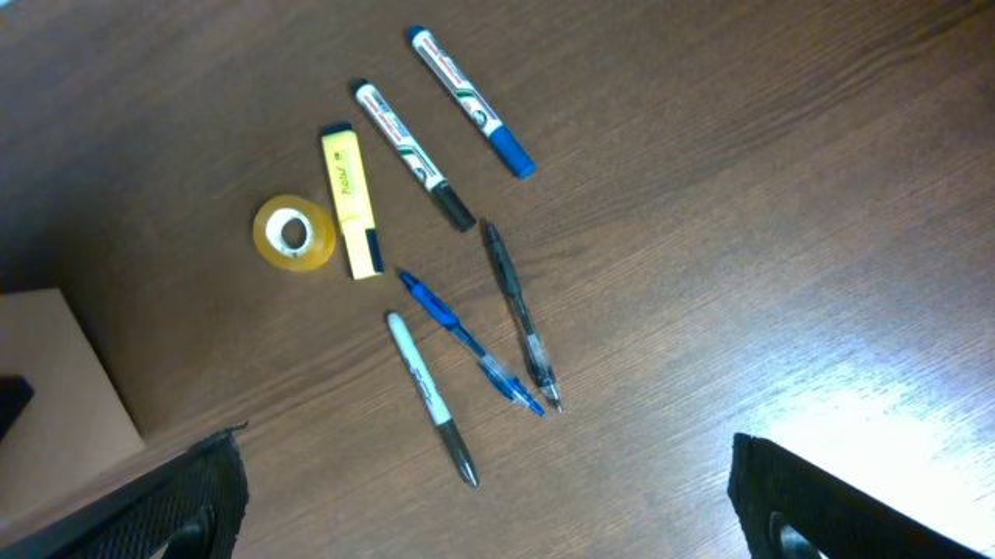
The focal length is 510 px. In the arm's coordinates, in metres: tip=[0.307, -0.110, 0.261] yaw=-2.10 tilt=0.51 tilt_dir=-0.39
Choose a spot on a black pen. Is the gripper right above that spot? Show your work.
Black pen: pixel (540, 371)
Spot straight below the gripper: (524, 354)
Error right in the image ≈ 0.011 m
Error up in the image ≈ -0.012 m
Image right, in the arm's axes = (cos(yaw), sin(yaw)) = (cos(-2.10), sin(-2.10)) = (-0.505, -0.863)
Image up, in the arm's axes = (-sin(yaw), cos(yaw)) = (0.863, -0.505)
Move = error right × image right + error up × image up = 0.011 × (-0.505, -0.863) + (-0.012) × (0.863, -0.505) = (-0.016, -0.003) m
Goal = tip + move = (0.307, -0.110) + (-0.016, -0.003) = (0.291, -0.113) m
Length of the move = √((-0.016)² + (-0.003)²) = 0.016 m
Lined up (within 0.02 m)? 0.016 < 0.02, so yes
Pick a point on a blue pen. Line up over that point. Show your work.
Blue pen: pixel (506, 381)
Spot straight below the gripper: (524, 354)
Error right in the image ≈ -0.014 m
Error up in the image ≈ -0.018 m
Image right, in the arm's axes = (cos(yaw), sin(yaw)) = (cos(-2.10), sin(-2.10)) = (-0.505, -0.863)
Image up, in the arm's axes = (-sin(yaw), cos(yaw)) = (0.863, -0.505)
Move = error right × image right + error up × image up = -0.014 × (-0.505, -0.863) + (-0.018) × (0.863, -0.505) = (-0.008, 0.021) m
Goal = tip + move = (0.307, -0.110) + (-0.008, 0.021) = (0.299, -0.089) m
Length of the move = √((-0.008)² + 0.021²) = 0.022 m
Lined up before the move (within 0.02 m)? 0.022 ≥ 0.02, so no
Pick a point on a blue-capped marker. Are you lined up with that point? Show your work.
Blue-capped marker: pixel (437, 59)
Spot straight below the gripper: (524, 354)
Error right in the image ≈ -0.063 m
Error up in the image ≈ 0.215 m
Image right, in the arm's axes = (cos(yaw), sin(yaw)) = (cos(-2.10), sin(-2.10)) = (-0.505, -0.863)
Image up, in the arm's axes = (-sin(yaw), cos(yaw)) = (0.863, -0.505)
Move = error right × image right + error up × image up = -0.063 × (-0.505, -0.863) + 0.215 × (0.863, -0.505) = (0.217, -0.054) m
Goal = tip + move = (0.307, -0.110) + (0.217, -0.054) = (0.524, -0.164) m
Length of the move = √(0.217² + (-0.054)²) = 0.224 m
Lined up (within 0.02 m)? 0.224 ≥ 0.02, so no
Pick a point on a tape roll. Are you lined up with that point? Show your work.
Tape roll: pixel (288, 208)
Spot straight below the gripper: (524, 354)
Error right in the image ≈ -0.172 m
Error up in the image ≈ 0.104 m
Image right, in the arm's axes = (cos(yaw), sin(yaw)) = (cos(-2.10), sin(-2.10)) = (-0.505, -0.863)
Image up, in the arm's axes = (-sin(yaw), cos(yaw)) = (0.863, -0.505)
Move = error right × image right + error up × image up = -0.172 × (-0.505, -0.863) + 0.104 × (0.863, -0.505) = (0.177, 0.096) m
Goal = tip + move = (0.307, -0.110) + (0.177, 0.096) = (0.484, -0.014) m
Length of the move = √(0.177² + 0.096²) = 0.201 m
Lined up (within 0.02 m)? 0.201 ≥ 0.02, so no
